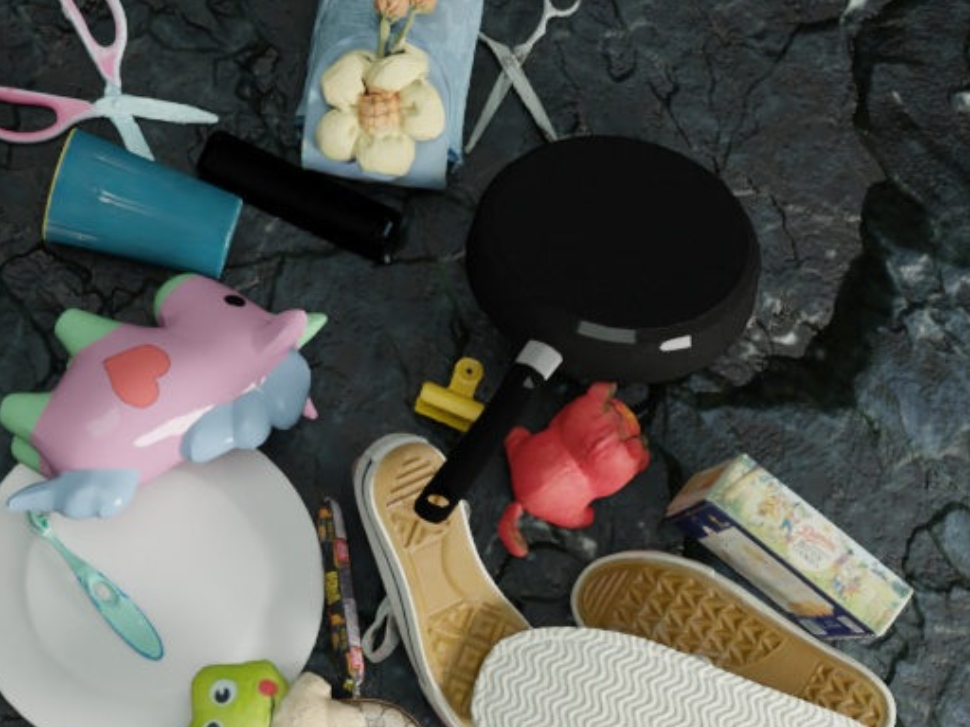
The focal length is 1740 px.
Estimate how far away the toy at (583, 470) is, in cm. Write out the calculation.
Endpoints: (498, 535), (648, 448)
Real span ≈ 11.8 cm
Span in the image = √((648 - 498)² + (535 - 448)²) = 173 px
Distance = focal length × real span / span in the image = 1740 × 11.8 / 173 = 118.7 cm
